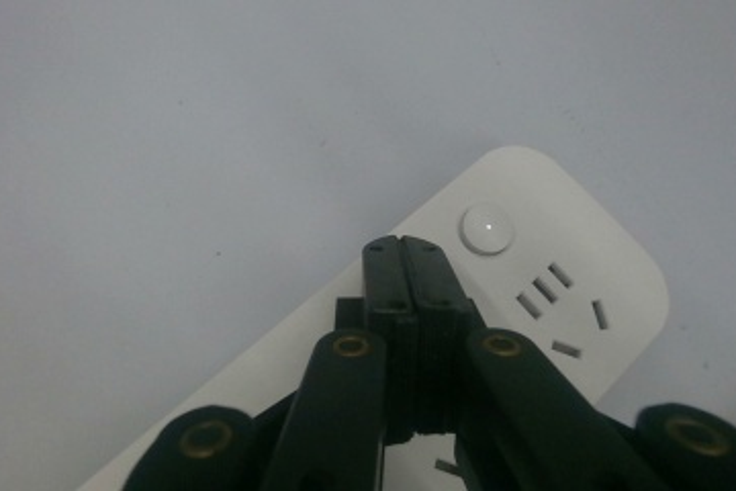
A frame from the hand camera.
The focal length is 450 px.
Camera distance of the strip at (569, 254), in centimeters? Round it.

about 13 centimeters

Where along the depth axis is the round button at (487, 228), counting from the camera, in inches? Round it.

about 5 inches

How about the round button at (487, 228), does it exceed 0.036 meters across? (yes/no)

no

